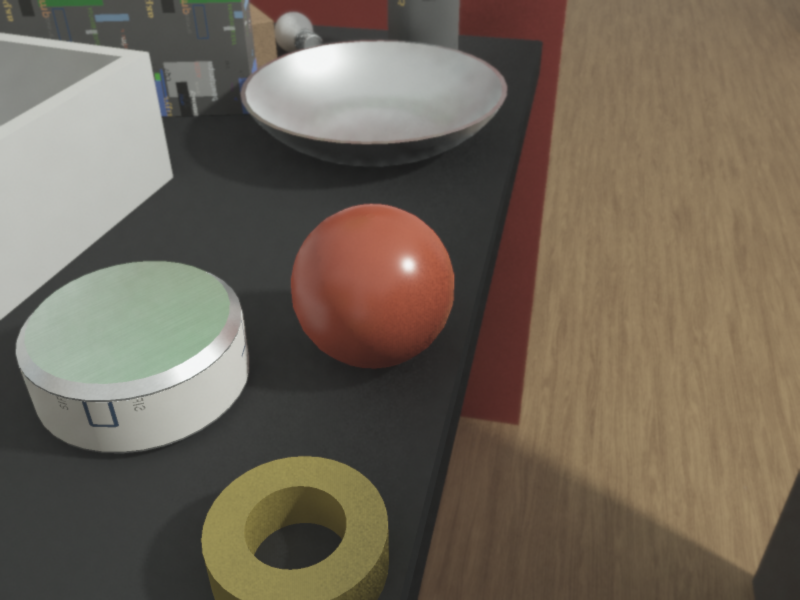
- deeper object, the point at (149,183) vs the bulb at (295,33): The bulb at (295,33).
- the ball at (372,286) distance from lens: 30.0 centimeters.
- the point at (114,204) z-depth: 43.4 centimeters.
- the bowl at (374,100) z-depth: 55.6 centimeters.
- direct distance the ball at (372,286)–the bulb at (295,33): 38.3 centimeters.
